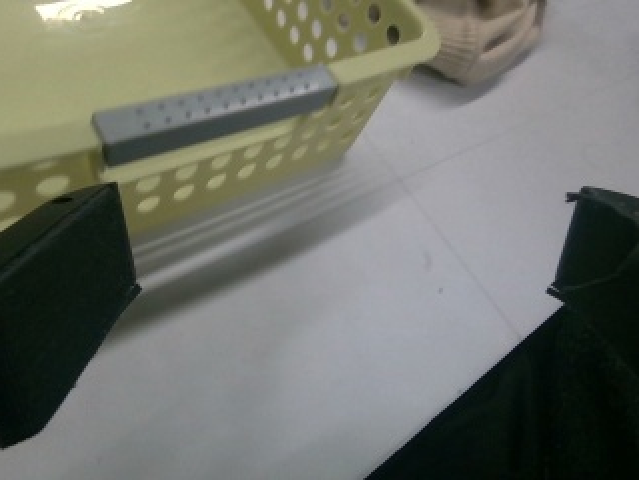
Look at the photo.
Where in the image can you see the basket? It may not be in the frame, in which case answer "NOT_FOUND". -> (x=192, y=171)
Who is nearer to the camera, the surface at (x=362, y=263) or the surface at (x=594, y=39)? Use a full sentence. -> From the camera's viewpoint, the closer of the surface at (x=362, y=263) and the surface at (x=594, y=39) is the surface at (x=362, y=263).
Point to the grey perforated grip bar, then give the depth in centimetres. It may not be in the frame, in which case answer "NOT_FOUND". -> (x=218, y=111), 12.5cm
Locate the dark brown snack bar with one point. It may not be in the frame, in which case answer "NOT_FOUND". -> NOT_FOUND
